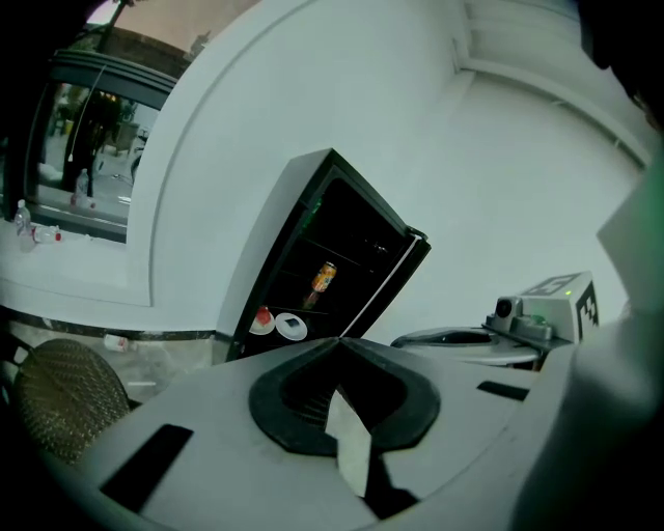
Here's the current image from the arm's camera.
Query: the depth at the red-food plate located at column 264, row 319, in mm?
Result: 516mm
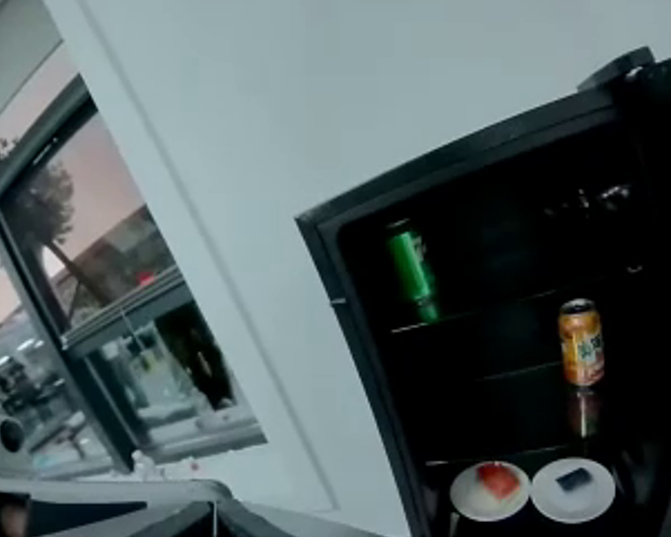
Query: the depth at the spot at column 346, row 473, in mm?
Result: 791mm
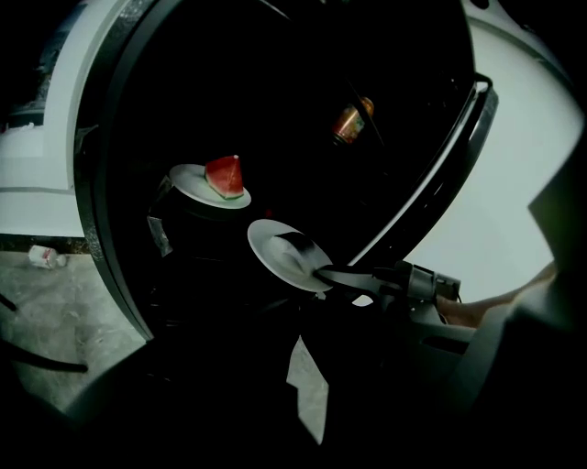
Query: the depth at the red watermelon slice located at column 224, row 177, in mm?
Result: 197mm
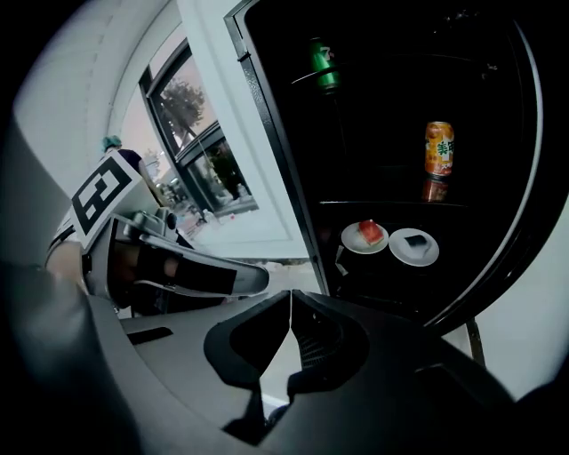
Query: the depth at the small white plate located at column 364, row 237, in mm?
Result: 364mm
